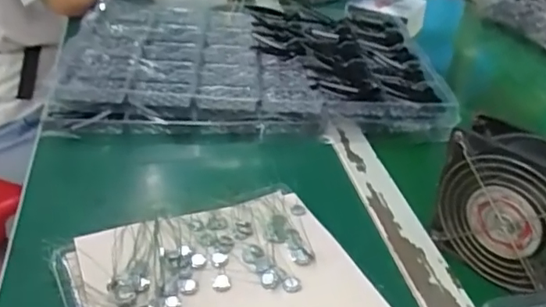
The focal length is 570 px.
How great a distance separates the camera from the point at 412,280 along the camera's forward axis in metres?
0.45

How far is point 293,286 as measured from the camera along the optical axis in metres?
0.41

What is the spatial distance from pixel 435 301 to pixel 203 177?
0.29m

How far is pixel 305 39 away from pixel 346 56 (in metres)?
0.06

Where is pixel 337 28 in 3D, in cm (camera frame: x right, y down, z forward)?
(9.4, -18.3, 83.4)

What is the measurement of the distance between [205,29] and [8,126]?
44.0 centimetres

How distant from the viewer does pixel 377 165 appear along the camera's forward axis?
582 millimetres

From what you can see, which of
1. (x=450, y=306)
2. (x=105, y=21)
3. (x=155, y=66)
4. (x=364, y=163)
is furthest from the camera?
(x=105, y=21)

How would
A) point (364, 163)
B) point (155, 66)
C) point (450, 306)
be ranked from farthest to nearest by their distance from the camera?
point (155, 66), point (364, 163), point (450, 306)

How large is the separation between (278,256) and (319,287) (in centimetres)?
4.2

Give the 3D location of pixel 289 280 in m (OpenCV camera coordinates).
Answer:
(0.012, 0.092, 0.410)

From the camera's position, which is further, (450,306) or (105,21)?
(105,21)

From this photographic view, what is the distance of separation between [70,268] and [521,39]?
0.89 meters

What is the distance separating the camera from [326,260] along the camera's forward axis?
43.3cm

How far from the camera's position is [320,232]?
0.47m

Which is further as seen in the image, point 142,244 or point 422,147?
point 422,147

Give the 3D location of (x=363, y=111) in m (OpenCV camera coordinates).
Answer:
(0.100, -0.047, 0.629)

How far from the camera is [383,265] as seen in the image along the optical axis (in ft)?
1.54

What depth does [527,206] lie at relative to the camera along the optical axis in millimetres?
420

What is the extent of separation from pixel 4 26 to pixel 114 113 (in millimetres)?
476

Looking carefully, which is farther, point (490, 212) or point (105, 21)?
point (105, 21)

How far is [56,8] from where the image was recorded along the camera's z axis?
93.4 cm

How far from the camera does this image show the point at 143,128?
1.990ft
